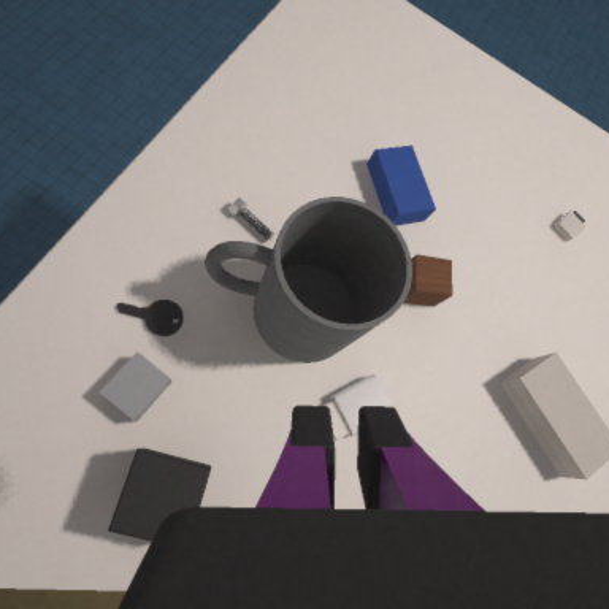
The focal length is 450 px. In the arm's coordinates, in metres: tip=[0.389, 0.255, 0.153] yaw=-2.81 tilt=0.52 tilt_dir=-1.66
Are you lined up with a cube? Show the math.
Cube: pixel (157, 492)
Going straight down, the gripper lands at: (253, 443)
Offset right in the image ≈ -0.054 m
Offset up in the image ≈ -0.026 m
Image right, in the arm's axes = (cos(yaw), sin(yaw)) = (cos(-2.81), sin(-2.81)) = (-0.946, -0.326)
Image up, in the arm's axes = (-sin(yaw), cos(yaw)) = (0.326, -0.946)
Move = offset right × image right + offset up × image up = -0.054 × (-0.946, -0.326) + (-0.026) × (0.326, -0.946) = (0.043, 0.042) m
Goal = tip + move = (0.389, 0.255) + (0.043, 0.042) = (0.432, 0.297) m
Distance to move = √(0.043² + 0.042²) = 0.060 m
Lined up (within 0.02 m)? 0.060 ≥ 0.02, so no
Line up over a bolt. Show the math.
Bolt: pixel (252, 219)
Going straight down, the gripper lands at: (253, 443)
Offset right in the image ≈ -0.007 m
Offset up in the image ≈ 0.160 m
Image right, in the arm's axes = (cos(yaw), sin(yaw)) = (cos(-2.81), sin(-2.81)) = (-0.946, -0.326)
Image up, in the arm's axes = (-sin(yaw), cos(yaw)) = (0.326, -0.946)
Move = offset right × image right + offset up × image up = -0.007 × (-0.946, -0.326) + 0.160 × (0.326, -0.946) = (0.059, -0.149) m
Goal = tip + move = (0.389, 0.255) + (0.059, -0.149) = (0.448, 0.106) m
Distance to move = √(0.059² + (-0.149)²) = 0.160 m
Already lined up (within 0.02 m)? 0.160 ≥ 0.02, so no
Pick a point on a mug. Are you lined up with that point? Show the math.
Mug: pixel (325, 273)
Going straight down, the gripper lands at: (253, 443)
Offset right in the image ≈ 0.050 m
Offset up in the image ≈ 0.124 m
Image right, in the arm's axes = (cos(yaw), sin(yaw)) = (cos(-2.81), sin(-2.81)) = (-0.946, -0.326)
Image up, in the arm's axes = (-sin(yaw), cos(yaw)) = (0.326, -0.946)
Move = offset right × image right + offset up × image up = 0.050 × (-0.946, -0.326) + 0.124 × (0.326, -0.946) = (-0.007, -0.134) m
Goal = tip + move = (0.389, 0.255) + (-0.007, -0.134) = (0.382, 0.121) m
Distance to move = √((-0.007)² + (-0.134)²) = 0.134 m
Lined up (within 0.02 m)? 0.134 ≥ 0.02, so no
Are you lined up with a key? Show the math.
Key: pixel (156, 316)
Going straight down, the gripper lands at: (253, 443)
Offset right in the image ≈ -0.070 m
Offset up in the image ≈ 0.082 m
Image right, in the arm's axes = (cos(yaw), sin(yaw)) = (cos(-2.81), sin(-2.81)) = (-0.946, -0.326)
Image up, in the arm's axes = (-sin(yaw), cos(yaw)) = (0.326, -0.946)
Move = offset right × image right + offset up × image up = -0.070 × (-0.946, -0.326) + 0.082 × (0.326, -0.946) = (0.093, -0.055) m
Goal = tip + move = (0.389, 0.255) + (0.093, -0.055) = (0.482, 0.200) m
Distance to move = √(0.093² + (-0.055)²) = 0.108 m
Lined up (within 0.02 m)? 0.108 ≥ 0.02, so no
